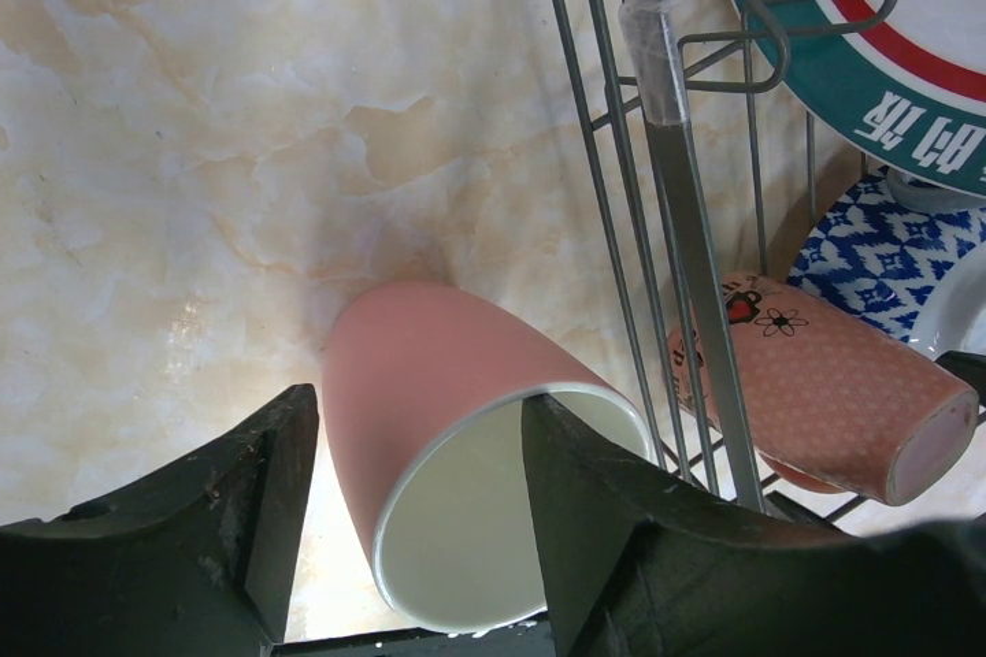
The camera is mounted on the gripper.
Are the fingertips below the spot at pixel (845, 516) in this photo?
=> no
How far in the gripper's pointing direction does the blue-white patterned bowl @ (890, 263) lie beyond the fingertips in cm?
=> 9.4 centimetres
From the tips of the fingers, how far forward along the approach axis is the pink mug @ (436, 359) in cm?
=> 1.2 centimetres
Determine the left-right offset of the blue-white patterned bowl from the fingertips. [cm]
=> 19.5 centimetres to the right
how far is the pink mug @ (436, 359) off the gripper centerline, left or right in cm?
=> 0.5 centimetres to the right
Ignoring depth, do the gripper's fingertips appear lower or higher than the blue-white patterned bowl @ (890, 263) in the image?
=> lower
